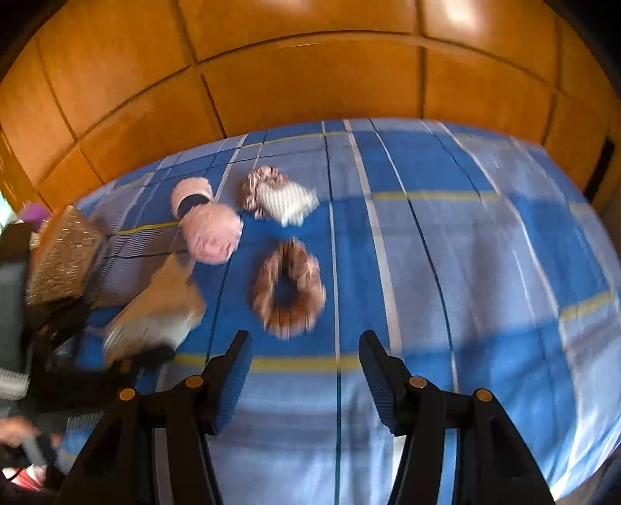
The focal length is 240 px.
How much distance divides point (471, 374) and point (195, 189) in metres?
0.295

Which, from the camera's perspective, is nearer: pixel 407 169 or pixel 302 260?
pixel 302 260

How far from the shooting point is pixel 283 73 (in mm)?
296

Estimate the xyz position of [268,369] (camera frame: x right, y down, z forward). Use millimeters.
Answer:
(-24, 65, 148)

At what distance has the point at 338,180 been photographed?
0.247 m

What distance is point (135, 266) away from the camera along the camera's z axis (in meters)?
0.224

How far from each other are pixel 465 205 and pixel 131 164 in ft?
2.097

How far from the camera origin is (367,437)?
0.366 feet

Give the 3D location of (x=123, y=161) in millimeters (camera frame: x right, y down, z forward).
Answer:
(-433, -260, 398)

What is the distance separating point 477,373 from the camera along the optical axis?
0.118 metres

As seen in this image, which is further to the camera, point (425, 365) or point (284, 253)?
point (284, 253)

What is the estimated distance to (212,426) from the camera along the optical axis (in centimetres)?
5.9

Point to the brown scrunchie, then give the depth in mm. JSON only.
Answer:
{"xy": [289, 287], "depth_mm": 182}

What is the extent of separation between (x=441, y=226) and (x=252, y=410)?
8.47 inches

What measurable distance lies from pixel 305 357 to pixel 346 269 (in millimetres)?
75

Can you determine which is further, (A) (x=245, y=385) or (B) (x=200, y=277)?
(B) (x=200, y=277)

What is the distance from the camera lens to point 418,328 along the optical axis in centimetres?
14.7

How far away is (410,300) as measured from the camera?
0.524 feet
